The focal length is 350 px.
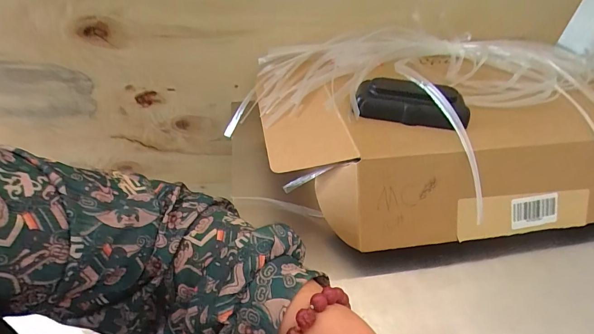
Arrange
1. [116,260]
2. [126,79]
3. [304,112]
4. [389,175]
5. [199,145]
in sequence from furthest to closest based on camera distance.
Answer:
[199,145] → [126,79] → [304,112] → [389,175] → [116,260]

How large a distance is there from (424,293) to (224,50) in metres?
0.371

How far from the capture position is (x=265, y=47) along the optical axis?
1.692 ft

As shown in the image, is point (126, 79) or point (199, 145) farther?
point (199, 145)

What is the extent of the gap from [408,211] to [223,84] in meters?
0.317

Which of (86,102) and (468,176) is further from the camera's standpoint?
(86,102)

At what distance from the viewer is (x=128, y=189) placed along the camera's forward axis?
10.31 inches

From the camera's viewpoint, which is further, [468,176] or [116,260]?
[468,176]

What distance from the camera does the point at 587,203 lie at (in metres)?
0.339

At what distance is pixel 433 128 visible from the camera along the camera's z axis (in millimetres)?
328

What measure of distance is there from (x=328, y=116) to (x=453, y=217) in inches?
5.81

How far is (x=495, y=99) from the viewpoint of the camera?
371 millimetres

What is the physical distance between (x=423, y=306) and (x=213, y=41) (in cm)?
37.1

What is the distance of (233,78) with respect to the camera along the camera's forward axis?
49.5 cm

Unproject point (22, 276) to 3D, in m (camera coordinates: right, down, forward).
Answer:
(-0.148, 0.059, 0.190)

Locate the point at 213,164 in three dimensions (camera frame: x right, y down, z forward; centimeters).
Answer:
(-14.2, -0.3, 60.4)

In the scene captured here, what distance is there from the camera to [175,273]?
256 millimetres

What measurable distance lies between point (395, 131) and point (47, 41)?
1.379 ft

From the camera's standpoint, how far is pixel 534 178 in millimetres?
328

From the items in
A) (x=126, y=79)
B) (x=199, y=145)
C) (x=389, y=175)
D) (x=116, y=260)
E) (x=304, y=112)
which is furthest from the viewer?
(x=199, y=145)

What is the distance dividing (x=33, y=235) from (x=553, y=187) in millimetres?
409

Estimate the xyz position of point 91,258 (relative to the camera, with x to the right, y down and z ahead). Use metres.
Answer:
(-0.127, 0.056, 0.218)

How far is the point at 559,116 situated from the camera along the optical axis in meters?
0.365
